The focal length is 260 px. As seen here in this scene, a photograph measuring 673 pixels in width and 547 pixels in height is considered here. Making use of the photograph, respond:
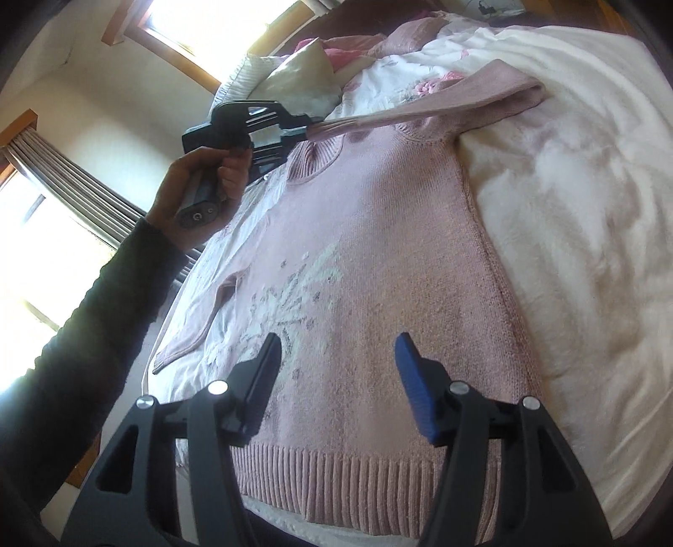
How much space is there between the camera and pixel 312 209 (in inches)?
16.55

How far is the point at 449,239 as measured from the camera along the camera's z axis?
20.0cm

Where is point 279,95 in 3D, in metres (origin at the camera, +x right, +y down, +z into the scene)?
(-0.224, -0.706, 0.813)

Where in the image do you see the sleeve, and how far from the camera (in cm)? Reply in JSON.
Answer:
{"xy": [463, 95], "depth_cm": 23.5}

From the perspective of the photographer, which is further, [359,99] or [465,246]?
[359,99]

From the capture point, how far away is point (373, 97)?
1.983 ft

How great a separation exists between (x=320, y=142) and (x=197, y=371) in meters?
0.583

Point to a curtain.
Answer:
[71, 185]

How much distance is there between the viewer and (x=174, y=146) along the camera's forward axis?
176.7cm

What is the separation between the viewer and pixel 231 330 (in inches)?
19.00

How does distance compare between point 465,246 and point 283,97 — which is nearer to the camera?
point 465,246

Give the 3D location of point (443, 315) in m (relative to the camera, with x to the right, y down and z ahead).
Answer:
(0.076, 0.029, 0.170)

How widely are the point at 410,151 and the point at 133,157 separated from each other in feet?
7.038

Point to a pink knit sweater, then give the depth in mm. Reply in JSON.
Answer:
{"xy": [379, 261], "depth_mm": 253}

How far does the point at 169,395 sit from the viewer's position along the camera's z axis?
490 millimetres

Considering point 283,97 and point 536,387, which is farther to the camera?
point 283,97

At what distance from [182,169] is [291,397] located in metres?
0.271

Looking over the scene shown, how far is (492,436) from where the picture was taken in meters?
0.061

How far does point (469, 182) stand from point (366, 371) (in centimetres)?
20.8

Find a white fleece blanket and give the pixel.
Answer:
(568, 232)

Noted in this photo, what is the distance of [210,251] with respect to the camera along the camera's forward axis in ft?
2.826
